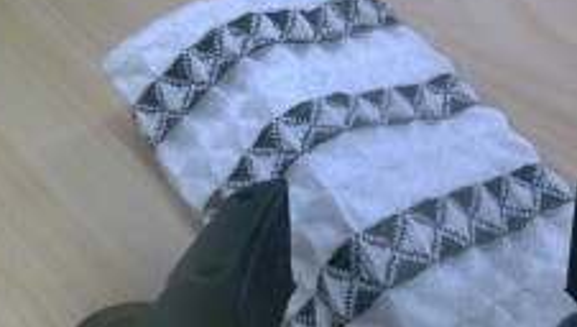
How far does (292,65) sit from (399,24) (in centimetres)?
3.8

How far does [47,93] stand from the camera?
0.634 ft

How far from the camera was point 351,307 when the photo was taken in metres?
0.108

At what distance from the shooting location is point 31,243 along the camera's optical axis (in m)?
0.164

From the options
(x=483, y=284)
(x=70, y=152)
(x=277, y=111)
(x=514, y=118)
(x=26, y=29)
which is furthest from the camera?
(x=26, y=29)

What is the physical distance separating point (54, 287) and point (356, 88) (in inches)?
3.72

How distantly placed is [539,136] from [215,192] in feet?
0.303

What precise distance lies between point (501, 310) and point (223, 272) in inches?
2.24

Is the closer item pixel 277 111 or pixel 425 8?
pixel 277 111

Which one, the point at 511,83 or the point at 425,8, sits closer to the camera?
the point at 511,83

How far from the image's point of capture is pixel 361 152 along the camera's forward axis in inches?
4.90

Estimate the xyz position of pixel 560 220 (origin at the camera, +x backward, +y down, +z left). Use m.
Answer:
(-0.103, 0.011, -0.054)

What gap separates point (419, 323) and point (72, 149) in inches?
4.82

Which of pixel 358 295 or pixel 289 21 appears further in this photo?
pixel 289 21

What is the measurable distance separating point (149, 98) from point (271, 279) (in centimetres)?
8.3

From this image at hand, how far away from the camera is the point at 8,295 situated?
157mm

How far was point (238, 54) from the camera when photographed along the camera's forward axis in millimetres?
143

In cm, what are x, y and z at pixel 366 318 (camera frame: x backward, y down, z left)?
(-10.6, 3.0, -1.5)

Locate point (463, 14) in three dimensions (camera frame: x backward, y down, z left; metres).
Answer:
(-0.182, -0.051, -0.059)

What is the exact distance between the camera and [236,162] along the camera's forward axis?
0.134 meters

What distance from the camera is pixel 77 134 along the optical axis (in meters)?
0.182

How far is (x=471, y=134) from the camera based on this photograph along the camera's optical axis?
11.9 cm

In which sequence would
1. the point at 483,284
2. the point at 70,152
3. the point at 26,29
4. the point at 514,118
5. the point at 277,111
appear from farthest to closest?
the point at 26,29
the point at 70,152
the point at 514,118
the point at 277,111
the point at 483,284
